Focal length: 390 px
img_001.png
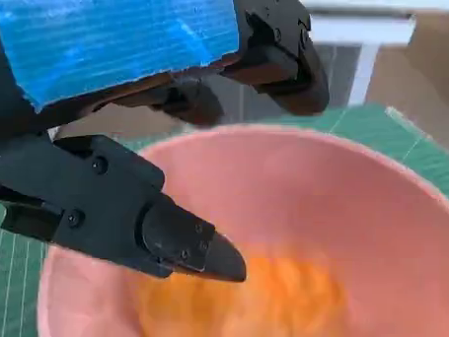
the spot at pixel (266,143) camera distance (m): 0.247
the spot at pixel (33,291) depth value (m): 0.261
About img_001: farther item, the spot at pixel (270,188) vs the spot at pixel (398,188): spot at pixel (270,188)
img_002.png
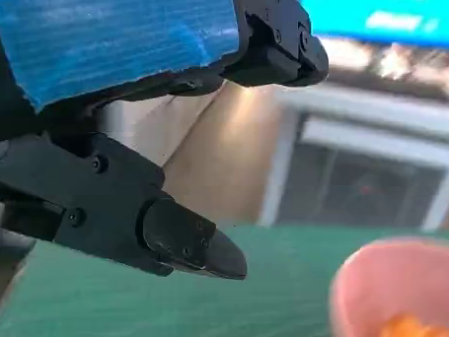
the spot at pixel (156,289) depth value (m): 0.357
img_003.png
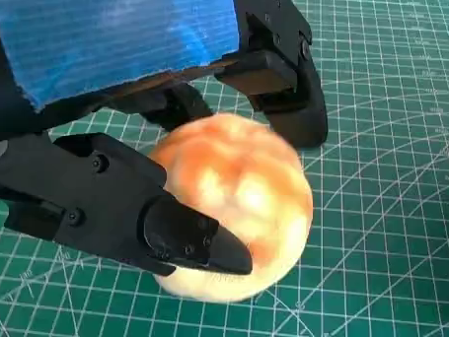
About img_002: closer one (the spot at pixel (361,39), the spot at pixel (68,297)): spot at pixel (68,297)
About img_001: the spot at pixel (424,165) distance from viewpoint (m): 0.381
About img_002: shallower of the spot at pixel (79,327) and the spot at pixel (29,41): spot at pixel (29,41)
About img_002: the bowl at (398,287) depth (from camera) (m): 0.307
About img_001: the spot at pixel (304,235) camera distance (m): 0.253
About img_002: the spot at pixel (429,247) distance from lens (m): 0.303
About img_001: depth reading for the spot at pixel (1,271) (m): 0.274
